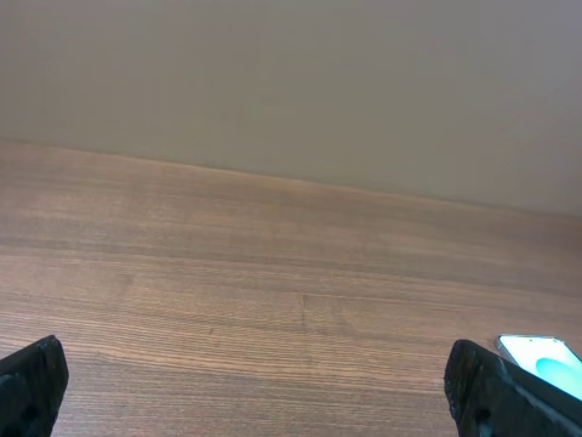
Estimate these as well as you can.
1. tool tip to the phone, distance please
Reply in plain English.
Estimated at 37.0 centimetres.
